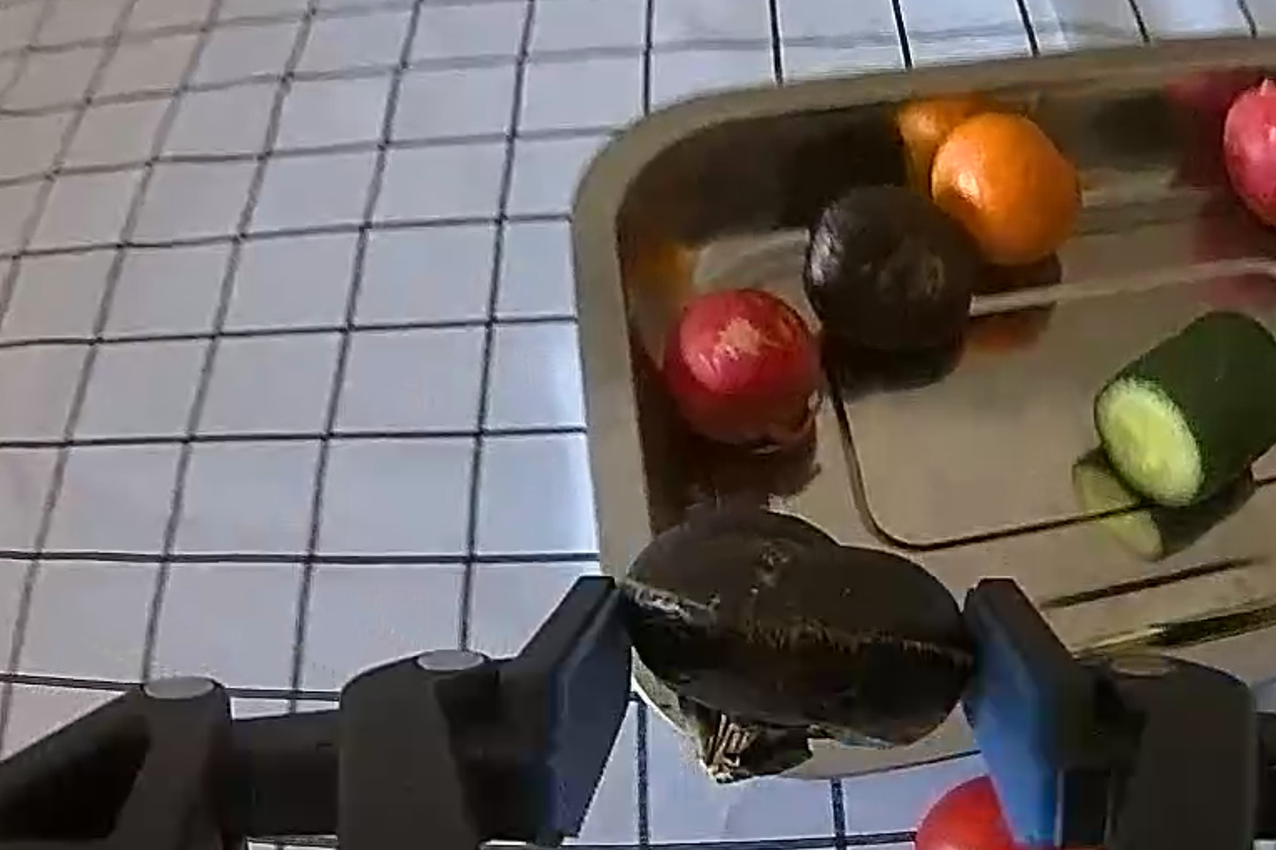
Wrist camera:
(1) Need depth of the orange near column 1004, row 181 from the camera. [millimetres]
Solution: about 316 millimetres
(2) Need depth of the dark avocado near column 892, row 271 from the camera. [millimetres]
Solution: about 308 millimetres
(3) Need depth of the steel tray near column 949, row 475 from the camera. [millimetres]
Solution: about 302 millimetres
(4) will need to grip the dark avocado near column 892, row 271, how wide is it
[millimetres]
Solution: about 44 millimetres
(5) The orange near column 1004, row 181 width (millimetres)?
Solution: about 41 millimetres
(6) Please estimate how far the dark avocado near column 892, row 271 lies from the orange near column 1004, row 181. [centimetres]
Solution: about 3.9 centimetres
